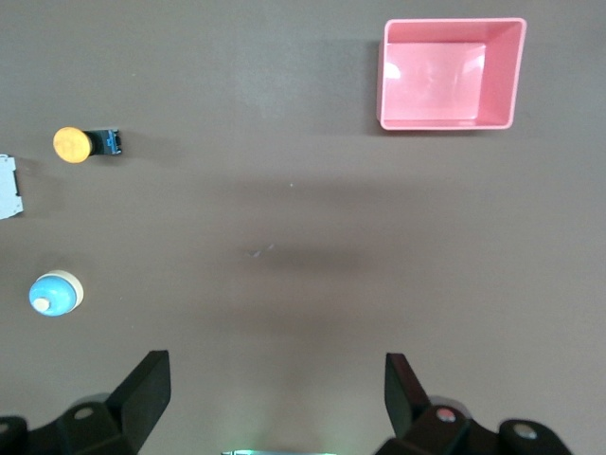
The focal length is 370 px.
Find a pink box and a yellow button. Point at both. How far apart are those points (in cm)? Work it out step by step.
Pink box: at (449, 71), depth ≈ 44.7 cm
Yellow button: at (72, 144), depth ≈ 39.8 cm
Gap across the image ≈ 44.4 cm
Depth gap = 44.7 - 39.8 = 4.9 cm
Total distance = sqrt(gap across the image^2 + depth gap^2) = sqrt(44.4^2 + 4.9^2) = 44.7 cm
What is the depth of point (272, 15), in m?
0.433
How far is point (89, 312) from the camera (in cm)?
54.3
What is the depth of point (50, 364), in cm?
57.0
